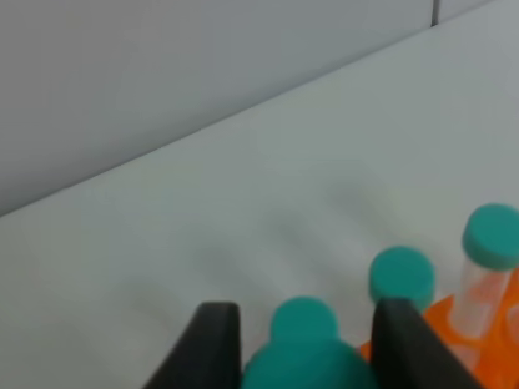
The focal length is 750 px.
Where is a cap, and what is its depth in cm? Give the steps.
Location: (401, 271)
Opposite edges: (369, 270), (434, 282)
Size in pixels = sqrt((434 - 369)^2 + (282 - 270)^2) = 66 px
Real size: about 2.0 cm
Depth = focal length * real size / size in pixels = 750 * 2.0 / 66 = 22.7 cm
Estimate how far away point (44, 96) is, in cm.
38.0
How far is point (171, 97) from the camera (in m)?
0.425
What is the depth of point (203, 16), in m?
0.398
